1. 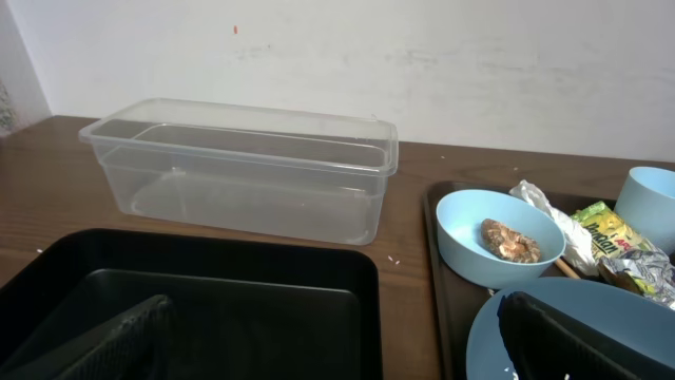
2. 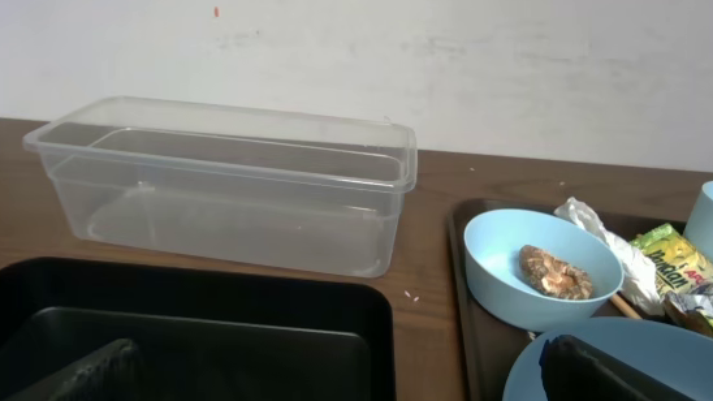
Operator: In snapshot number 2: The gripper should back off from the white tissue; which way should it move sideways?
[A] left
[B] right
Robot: [A] left
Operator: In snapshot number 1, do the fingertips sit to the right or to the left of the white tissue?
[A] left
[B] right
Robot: [A] left
